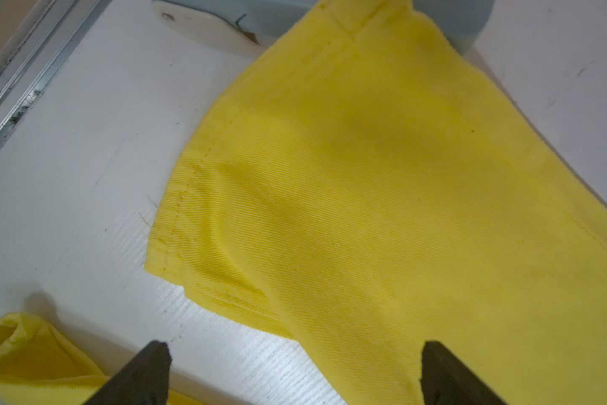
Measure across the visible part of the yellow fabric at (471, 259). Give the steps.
Real size ≈ 17.7 cm
Edge pixels: (333, 385), (569, 170)
Size in pixels = √((569 − 333)² + (385 − 170)²) = 319 px
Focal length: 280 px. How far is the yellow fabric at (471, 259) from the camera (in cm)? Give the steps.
Depth = focal length × real size ÷ size in pixels = 280 × 17.7 ÷ 319 = 15.5 cm
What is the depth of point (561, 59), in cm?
16.2
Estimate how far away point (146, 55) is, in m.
0.169
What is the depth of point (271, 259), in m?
0.161
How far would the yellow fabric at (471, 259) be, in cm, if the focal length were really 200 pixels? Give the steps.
Depth = focal length × real size ÷ size in pixels = 200 × 17.7 ÷ 319 = 11.1 cm
